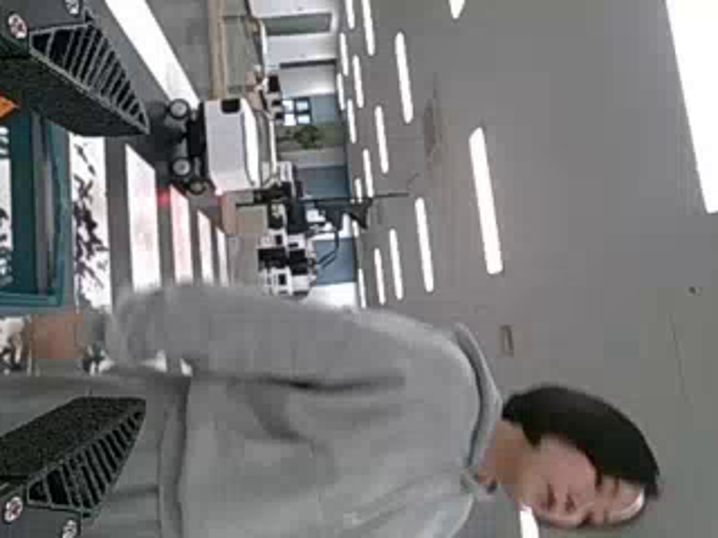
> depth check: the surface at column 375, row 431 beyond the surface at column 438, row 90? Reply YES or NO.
NO
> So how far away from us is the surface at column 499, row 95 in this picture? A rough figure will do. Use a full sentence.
The surface at column 499, row 95 has a depth from the camera of 389 cm.
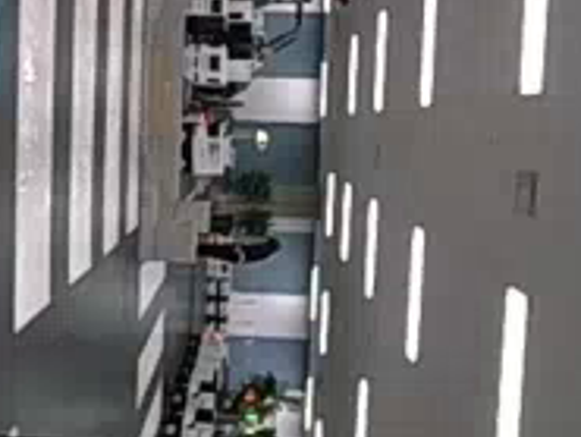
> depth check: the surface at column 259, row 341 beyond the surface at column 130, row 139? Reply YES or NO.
YES
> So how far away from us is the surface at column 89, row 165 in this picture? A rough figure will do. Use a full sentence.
The surface at column 89, row 165 has a depth from the camera of 433 cm.
